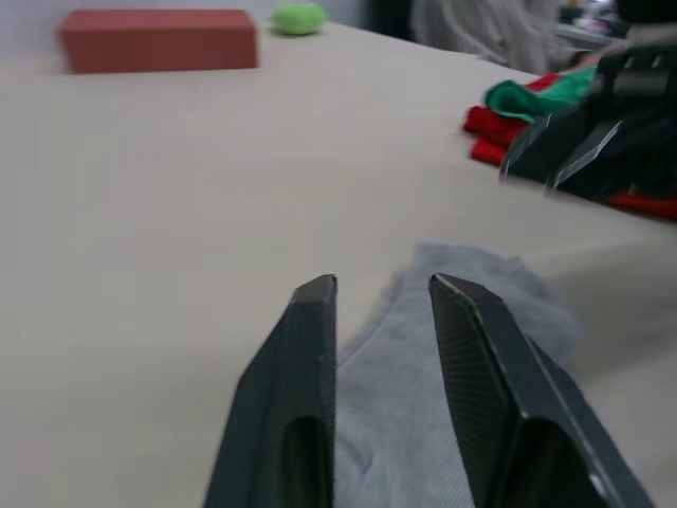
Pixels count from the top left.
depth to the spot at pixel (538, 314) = 229 mm
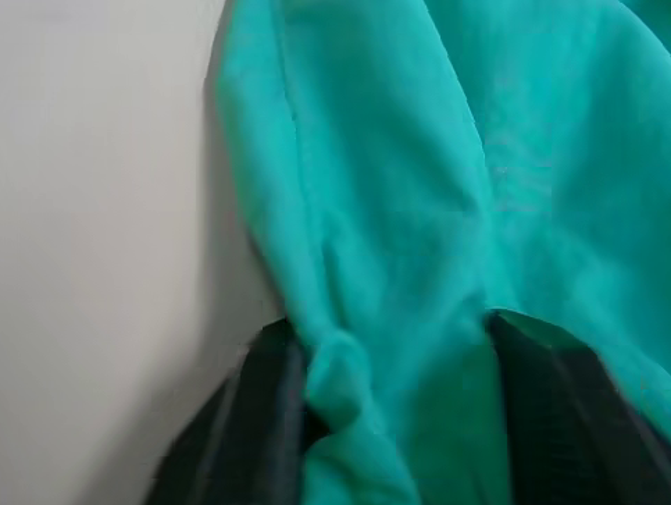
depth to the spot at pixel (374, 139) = 104 mm
